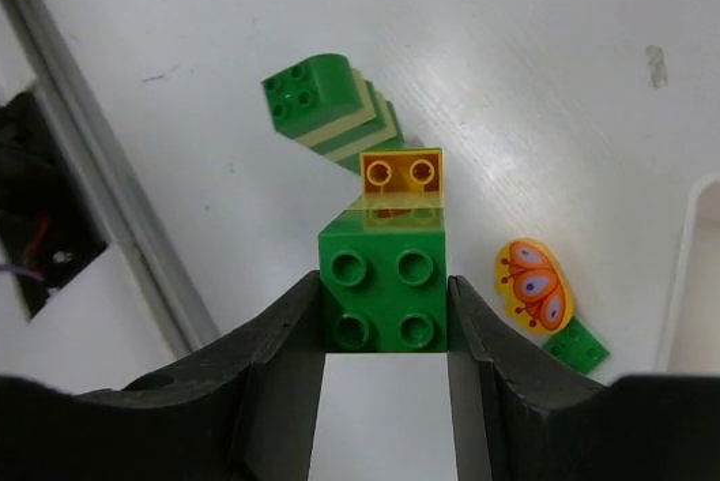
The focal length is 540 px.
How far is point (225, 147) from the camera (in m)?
0.457
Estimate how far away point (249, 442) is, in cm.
7.5
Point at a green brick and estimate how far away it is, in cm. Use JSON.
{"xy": [383, 274], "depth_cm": 13.0}
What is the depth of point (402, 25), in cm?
42.1
